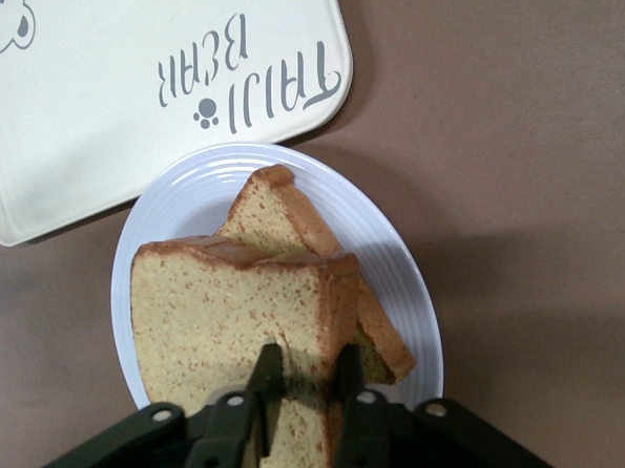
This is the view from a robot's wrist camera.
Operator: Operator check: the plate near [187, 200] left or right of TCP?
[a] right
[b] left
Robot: b
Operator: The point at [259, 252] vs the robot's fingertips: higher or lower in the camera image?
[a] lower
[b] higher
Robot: b
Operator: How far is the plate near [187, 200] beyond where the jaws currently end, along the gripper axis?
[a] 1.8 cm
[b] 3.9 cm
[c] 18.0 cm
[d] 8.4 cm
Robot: d
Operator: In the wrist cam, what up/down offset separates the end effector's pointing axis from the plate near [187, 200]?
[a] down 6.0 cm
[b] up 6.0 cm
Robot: b
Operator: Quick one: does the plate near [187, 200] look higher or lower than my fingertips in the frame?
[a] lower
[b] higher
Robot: b
